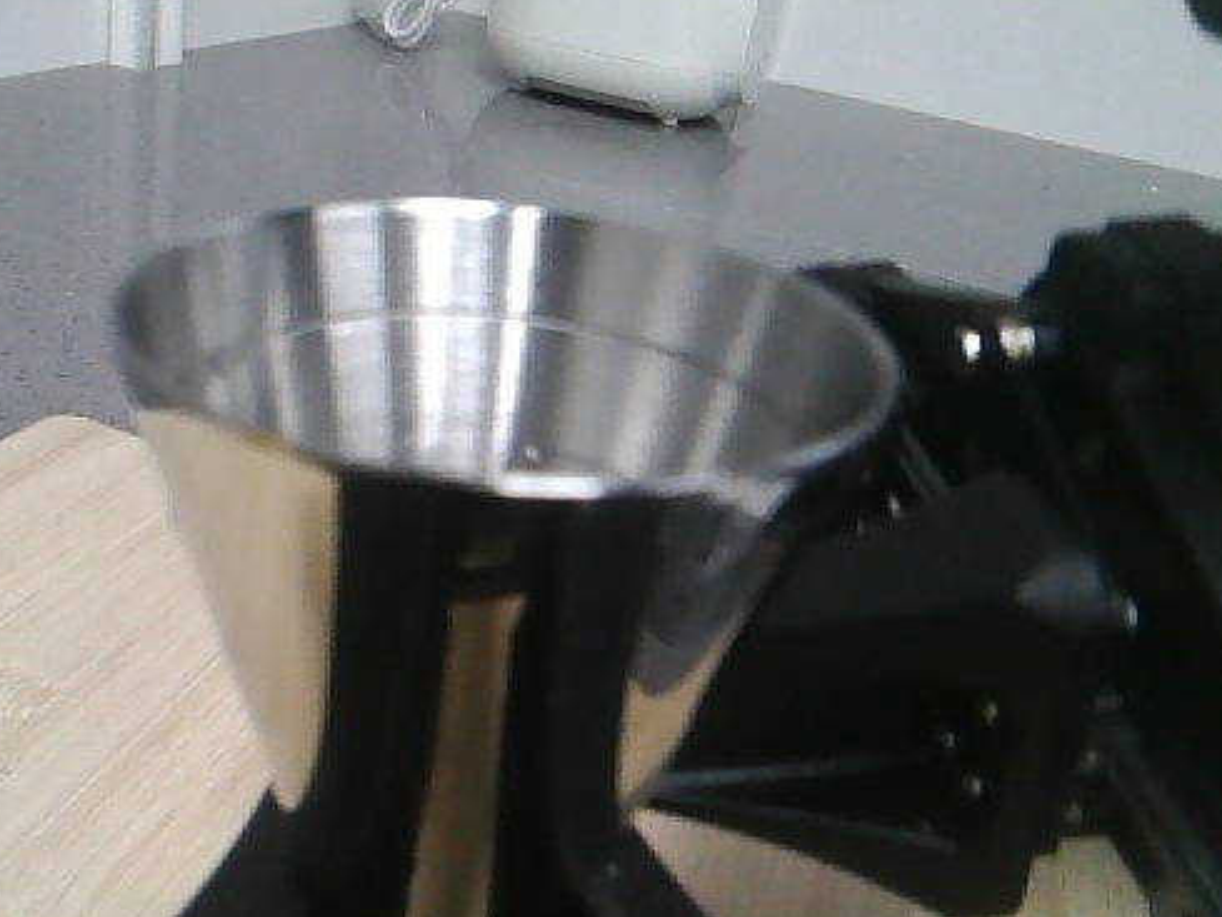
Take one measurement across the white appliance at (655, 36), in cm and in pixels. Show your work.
Real size: about 20.4 cm
Edge pixels: (491, 36), (770, 36)
Apparent size = 770 - 491 = 279 px
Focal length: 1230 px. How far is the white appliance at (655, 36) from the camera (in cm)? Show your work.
Depth = focal length * real size / apparent size = 1230 * 20.4 / 279 = 89.9 cm
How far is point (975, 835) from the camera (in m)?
0.144
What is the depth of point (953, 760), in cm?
14.7
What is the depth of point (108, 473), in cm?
31.6
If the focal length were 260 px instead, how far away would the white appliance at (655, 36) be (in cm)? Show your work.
Depth = focal length * real size / apparent size = 260 * 20.4 / 279 = 19.0 cm
